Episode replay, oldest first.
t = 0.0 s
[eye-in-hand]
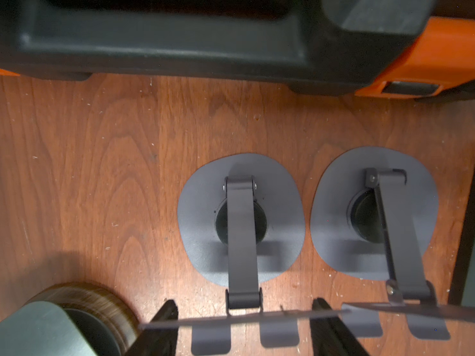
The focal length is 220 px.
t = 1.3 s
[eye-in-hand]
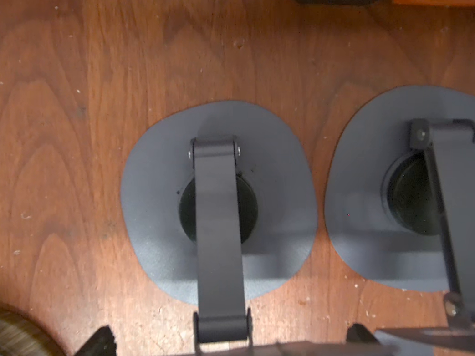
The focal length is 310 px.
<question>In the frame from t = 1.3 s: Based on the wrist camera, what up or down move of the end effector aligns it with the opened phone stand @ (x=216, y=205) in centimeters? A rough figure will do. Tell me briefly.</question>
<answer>Nudge it 3 cm up.</answer>
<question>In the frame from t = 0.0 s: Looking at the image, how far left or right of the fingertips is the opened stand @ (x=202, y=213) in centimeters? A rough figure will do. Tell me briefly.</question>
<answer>3 cm to the left, roughly.</answer>
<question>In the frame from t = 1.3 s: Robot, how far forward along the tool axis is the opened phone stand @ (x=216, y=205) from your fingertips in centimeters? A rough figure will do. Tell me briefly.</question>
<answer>3 cm in the pointing direction.</answer>
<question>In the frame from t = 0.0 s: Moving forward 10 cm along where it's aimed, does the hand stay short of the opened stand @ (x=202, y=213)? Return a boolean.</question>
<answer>false</answer>
